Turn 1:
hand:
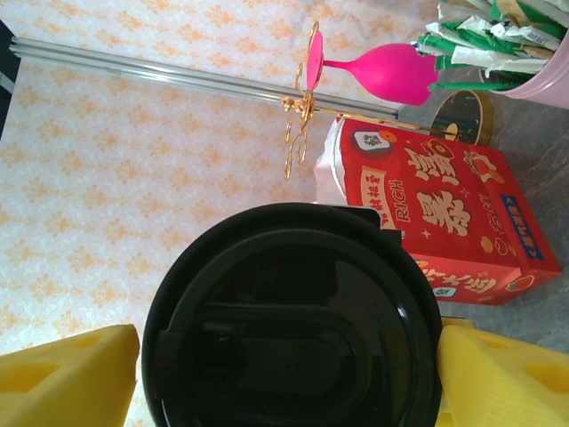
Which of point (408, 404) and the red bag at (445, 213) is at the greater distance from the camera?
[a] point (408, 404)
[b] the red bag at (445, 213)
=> b
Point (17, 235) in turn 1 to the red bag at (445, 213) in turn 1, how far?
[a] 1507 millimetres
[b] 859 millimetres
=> b
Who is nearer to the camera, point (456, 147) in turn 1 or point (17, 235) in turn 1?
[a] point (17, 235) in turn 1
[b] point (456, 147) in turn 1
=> b
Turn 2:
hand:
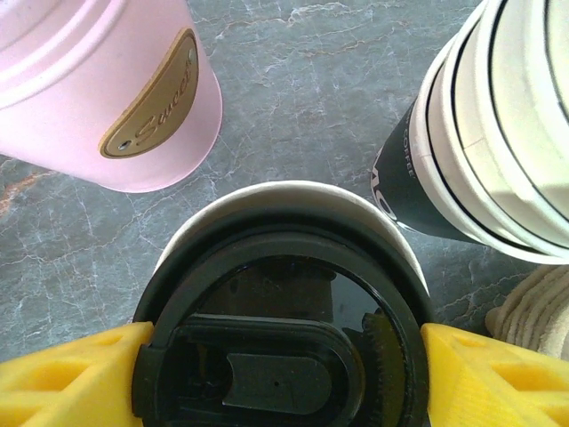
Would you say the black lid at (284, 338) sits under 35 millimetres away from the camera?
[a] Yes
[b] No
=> b
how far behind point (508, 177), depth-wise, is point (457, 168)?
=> 22 millimetres
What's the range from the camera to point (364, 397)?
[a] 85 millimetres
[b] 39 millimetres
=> a
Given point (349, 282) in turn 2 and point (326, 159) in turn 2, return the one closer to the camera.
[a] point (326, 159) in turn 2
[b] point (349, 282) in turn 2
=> b
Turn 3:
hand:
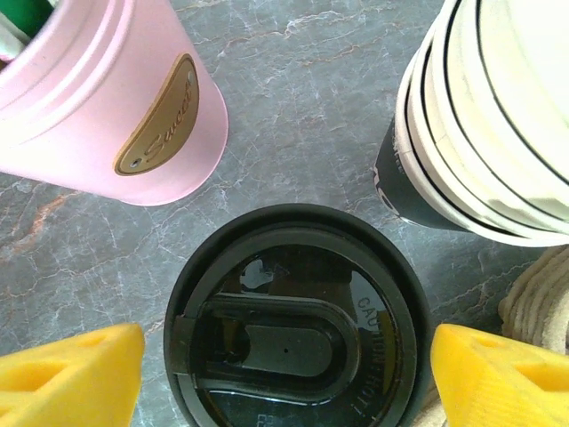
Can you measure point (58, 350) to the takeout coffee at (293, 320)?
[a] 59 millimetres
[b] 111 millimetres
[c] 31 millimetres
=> a
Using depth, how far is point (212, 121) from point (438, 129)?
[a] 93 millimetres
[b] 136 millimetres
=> b
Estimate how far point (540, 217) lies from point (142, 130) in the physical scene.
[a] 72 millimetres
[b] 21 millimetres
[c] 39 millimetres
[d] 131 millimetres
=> d
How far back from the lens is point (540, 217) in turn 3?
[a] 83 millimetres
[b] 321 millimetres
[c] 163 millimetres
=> a
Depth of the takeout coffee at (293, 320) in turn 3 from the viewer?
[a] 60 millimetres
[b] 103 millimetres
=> b
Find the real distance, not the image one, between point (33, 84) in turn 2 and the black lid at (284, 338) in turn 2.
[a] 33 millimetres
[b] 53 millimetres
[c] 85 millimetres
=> c
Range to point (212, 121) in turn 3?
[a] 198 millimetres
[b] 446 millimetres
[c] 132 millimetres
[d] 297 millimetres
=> a
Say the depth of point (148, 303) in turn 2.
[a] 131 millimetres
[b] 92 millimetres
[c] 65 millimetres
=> b
